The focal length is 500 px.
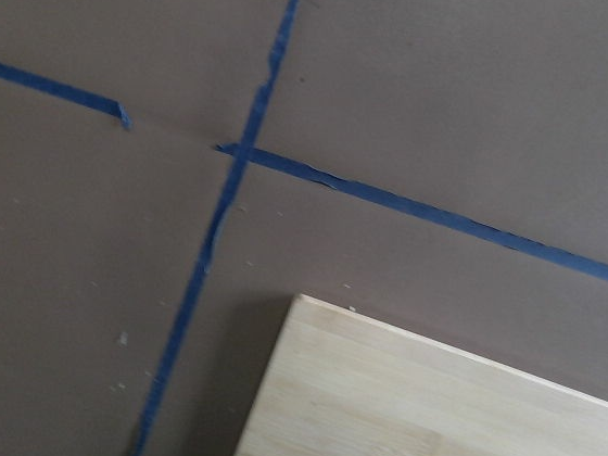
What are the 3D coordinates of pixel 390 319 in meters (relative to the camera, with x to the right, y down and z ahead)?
(0.059, 0.062, 0.342)

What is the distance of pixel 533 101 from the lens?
1.101 ft

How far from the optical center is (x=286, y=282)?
343 millimetres

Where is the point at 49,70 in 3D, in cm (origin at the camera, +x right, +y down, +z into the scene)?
(-17.4, -10.8, 34.2)

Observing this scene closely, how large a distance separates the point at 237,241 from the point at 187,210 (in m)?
0.040

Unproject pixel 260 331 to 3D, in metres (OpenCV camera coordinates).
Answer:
(-0.030, 0.071, 0.343)

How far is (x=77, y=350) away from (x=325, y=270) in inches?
7.09

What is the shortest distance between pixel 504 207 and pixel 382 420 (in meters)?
0.163

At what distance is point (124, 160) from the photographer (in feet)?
1.129

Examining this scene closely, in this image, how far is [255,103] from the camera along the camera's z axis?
340mm

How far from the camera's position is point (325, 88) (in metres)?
0.339

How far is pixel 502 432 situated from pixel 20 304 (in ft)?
1.107

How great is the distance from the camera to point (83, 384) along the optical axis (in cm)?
34.8

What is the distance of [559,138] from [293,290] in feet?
0.675

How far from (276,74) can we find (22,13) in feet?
0.588

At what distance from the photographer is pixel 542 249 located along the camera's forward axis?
1.114ft

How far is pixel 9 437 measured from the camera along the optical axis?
350 millimetres

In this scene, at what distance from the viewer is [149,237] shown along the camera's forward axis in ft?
1.132
